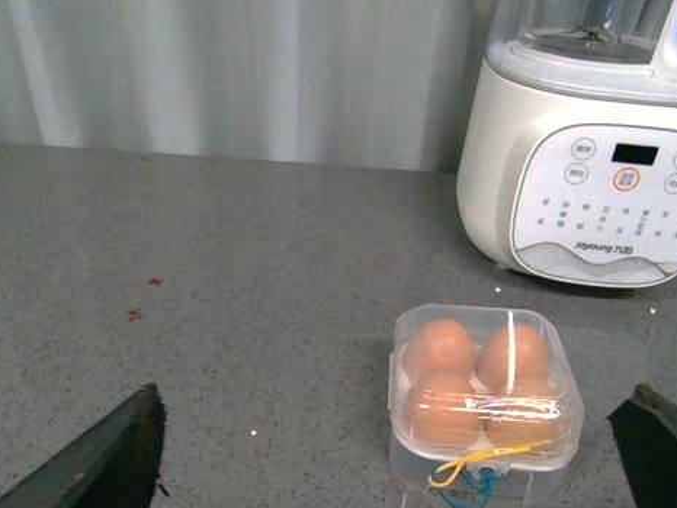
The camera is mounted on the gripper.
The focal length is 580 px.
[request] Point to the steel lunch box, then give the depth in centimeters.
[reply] I'd need a view that shows the steel lunch box, and this one doesn't.
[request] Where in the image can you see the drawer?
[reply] The camera can't see the drawer from here.
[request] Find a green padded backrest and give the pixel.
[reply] I don't see a green padded backrest.
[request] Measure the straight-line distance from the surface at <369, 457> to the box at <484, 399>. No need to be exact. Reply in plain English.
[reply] The Euclidean distance from the surface at <369, 457> to the box at <484, 399> measures 8 centimetres.
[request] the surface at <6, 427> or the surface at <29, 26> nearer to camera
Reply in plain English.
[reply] Of the surface at <6, 427> and the surface at <29, 26>, nearest the camera position is the surface at <6, 427>.
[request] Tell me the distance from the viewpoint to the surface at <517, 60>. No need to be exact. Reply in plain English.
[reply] Measured from the camera, the surface at <517, 60> is 45 centimetres away.
